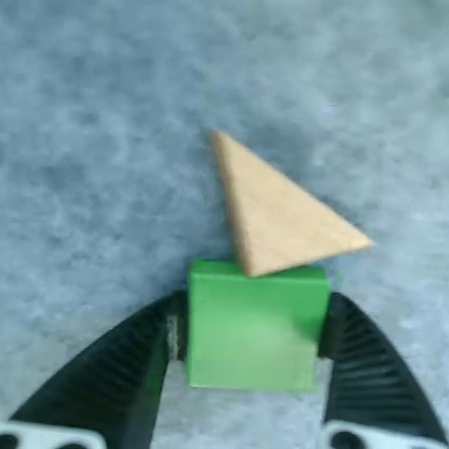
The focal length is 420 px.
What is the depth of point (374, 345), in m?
0.096
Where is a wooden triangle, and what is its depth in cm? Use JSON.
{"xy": [278, 211], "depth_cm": 10.0}
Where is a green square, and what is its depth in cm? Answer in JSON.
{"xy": [251, 337], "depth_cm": 10.6}
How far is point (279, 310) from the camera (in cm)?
10.4
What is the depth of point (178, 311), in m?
0.110
